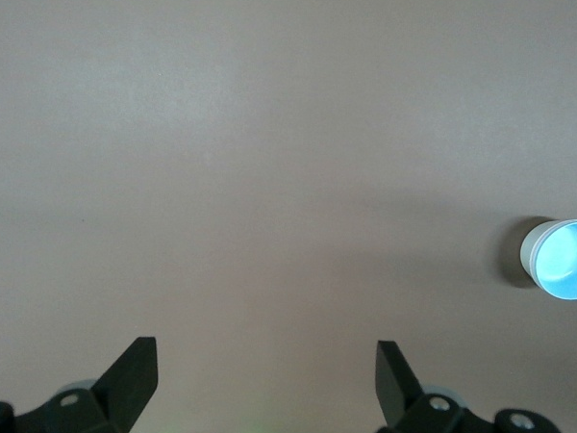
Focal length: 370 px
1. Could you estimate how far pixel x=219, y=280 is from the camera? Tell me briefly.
That's 60.7 cm.
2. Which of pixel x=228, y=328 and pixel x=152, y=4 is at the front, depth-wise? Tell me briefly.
Pixel x=152, y=4.
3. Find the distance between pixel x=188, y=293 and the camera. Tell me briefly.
Looks like 61.2 cm.
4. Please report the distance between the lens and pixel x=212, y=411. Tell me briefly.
It's about 65.2 cm away.
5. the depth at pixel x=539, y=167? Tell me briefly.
Depth: 56.8 cm.
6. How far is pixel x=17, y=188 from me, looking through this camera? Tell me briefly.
58.2 cm from the camera.
